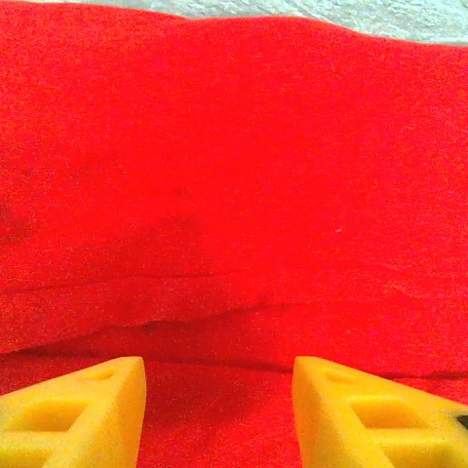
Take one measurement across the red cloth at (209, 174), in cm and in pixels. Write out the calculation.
Physical size ≈ 11.8 cm
Edges: (202, 380), (216, 20)
Size in the image = sqrt((216 - 202)^2 + (380 - 20)^2) = 360 px
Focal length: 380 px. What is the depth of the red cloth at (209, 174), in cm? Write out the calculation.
Distance from the camera = focal length * physical size / size in the image = 380 * 11.8 / 360 = 12.5 cm
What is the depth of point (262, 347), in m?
0.12
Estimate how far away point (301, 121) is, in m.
0.13
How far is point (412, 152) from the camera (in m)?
0.14
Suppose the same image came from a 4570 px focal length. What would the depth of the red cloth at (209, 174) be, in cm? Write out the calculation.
Distance from the camera = focal length * physical size / size in the image = 4570 * 11.8 / 360 = 149.8 cm
